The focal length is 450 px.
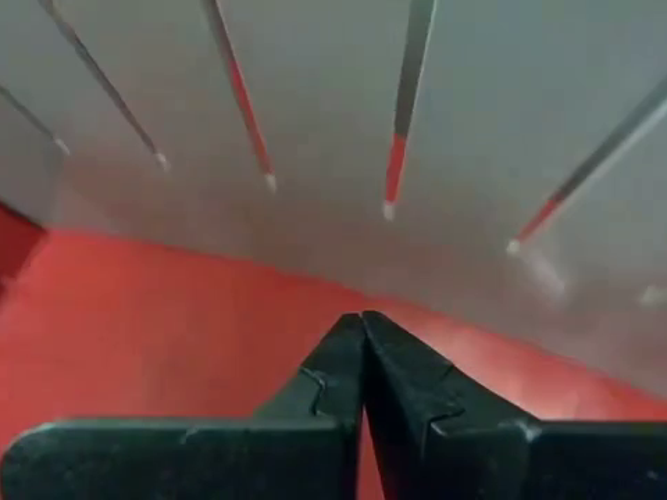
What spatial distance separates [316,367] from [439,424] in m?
0.02

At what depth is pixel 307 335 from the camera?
0.22 m

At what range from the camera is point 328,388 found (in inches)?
2.59

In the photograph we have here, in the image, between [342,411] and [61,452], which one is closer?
[61,452]

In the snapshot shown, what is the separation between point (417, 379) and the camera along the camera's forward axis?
0.07 metres

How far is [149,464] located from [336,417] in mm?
28

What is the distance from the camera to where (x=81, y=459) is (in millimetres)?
33

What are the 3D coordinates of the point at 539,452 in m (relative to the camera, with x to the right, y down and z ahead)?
(0.016, 0.016, 0.036)

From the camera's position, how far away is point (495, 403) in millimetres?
62

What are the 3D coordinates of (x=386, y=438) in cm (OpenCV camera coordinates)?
(0.9, 3.4, 8.0)

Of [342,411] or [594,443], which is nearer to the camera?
[594,443]

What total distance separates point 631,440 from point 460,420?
0.02 meters

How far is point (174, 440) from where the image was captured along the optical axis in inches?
1.31

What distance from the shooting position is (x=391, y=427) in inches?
3.01

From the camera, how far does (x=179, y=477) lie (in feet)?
0.11
